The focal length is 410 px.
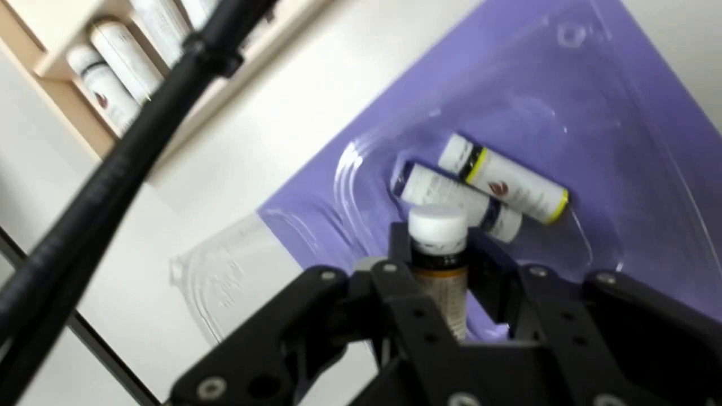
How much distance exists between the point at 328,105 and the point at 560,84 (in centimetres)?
14.5

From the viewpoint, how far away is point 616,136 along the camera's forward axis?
249 mm

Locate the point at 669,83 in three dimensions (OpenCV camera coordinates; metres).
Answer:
(0.176, -0.070, 0.239)

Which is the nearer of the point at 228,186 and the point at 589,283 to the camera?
the point at 589,283

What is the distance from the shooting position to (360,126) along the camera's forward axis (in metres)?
0.276

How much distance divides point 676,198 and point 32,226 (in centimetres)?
47.7

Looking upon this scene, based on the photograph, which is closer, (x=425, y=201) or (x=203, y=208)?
(x=425, y=201)

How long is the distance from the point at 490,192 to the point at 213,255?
0.211 m

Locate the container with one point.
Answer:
[610, 157]

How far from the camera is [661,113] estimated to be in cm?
24.3

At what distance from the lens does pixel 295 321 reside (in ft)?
0.329

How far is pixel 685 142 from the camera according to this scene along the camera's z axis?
0.244 metres

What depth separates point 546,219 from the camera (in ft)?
0.813

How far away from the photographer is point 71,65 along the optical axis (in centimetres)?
28.6

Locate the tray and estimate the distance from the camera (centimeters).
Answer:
(79, 109), 30.0 centimeters

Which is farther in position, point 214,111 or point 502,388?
point 214,111

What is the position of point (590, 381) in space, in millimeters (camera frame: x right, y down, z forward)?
(41, 32, 75)

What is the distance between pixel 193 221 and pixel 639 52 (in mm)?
317

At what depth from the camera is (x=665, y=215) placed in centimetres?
25.5
